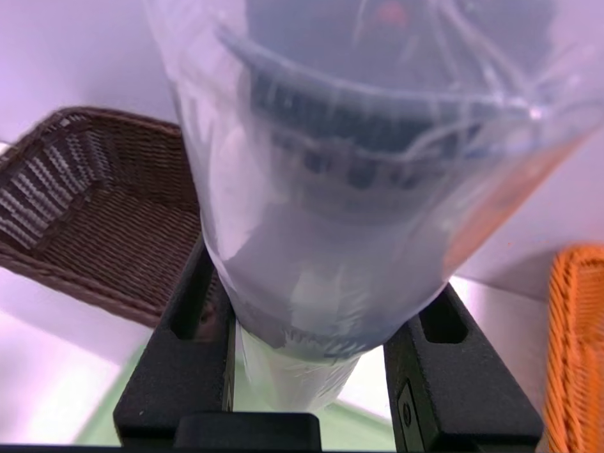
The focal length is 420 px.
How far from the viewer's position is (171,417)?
0.199ft

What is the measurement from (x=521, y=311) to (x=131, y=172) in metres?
0.427

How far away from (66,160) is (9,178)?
67 mm

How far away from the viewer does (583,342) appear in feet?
1.202

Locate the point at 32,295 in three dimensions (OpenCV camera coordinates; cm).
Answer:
(-27.6, 7.1, 40.1)

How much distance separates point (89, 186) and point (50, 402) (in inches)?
9.70

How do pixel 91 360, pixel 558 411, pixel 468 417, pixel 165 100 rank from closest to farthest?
pixel 468 417 → pixel 558 411 → pixel 91 360 → pixel 165 100

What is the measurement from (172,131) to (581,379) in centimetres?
41.5

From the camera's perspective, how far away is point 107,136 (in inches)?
17.41

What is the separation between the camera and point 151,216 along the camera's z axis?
46.1 cm

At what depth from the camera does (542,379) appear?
35.4 centimetres

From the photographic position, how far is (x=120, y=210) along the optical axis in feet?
1.528

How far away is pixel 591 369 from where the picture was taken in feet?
1.149

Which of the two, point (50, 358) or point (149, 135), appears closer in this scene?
point (50, 358)

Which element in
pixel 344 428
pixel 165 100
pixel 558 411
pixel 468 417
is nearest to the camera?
pixel 468 417

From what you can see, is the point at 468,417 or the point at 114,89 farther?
the point at 114,89

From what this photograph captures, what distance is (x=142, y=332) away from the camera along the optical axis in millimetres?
375

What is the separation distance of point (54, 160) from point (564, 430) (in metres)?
0.495

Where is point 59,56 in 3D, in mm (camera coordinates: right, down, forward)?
(-254, -178, 412)

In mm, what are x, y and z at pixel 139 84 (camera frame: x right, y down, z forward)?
(-161, -140, 398)

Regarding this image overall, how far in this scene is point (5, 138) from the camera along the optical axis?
0.571m

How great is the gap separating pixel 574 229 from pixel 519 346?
0.110 m

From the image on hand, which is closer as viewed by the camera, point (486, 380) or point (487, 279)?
point (486, 380)
